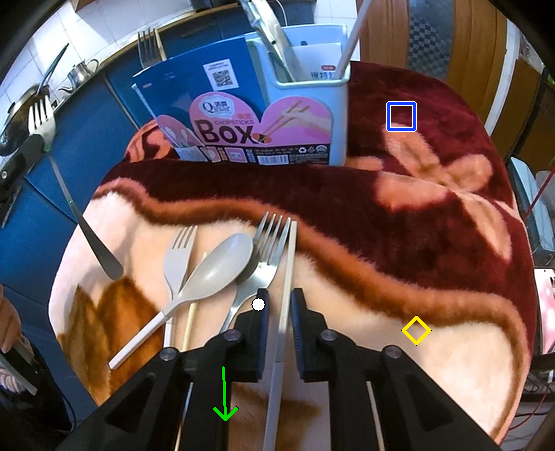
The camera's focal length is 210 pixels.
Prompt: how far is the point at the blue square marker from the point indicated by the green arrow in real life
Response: Around 28.5 cm, point to point.

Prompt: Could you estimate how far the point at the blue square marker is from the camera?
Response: Somewhere near 18.3 cm.

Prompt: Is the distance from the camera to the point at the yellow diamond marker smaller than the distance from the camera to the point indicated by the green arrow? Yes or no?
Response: no

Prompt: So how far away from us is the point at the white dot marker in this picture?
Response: Close to 10.5 cm.

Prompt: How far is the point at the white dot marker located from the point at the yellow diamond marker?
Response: About 9.5 cm.

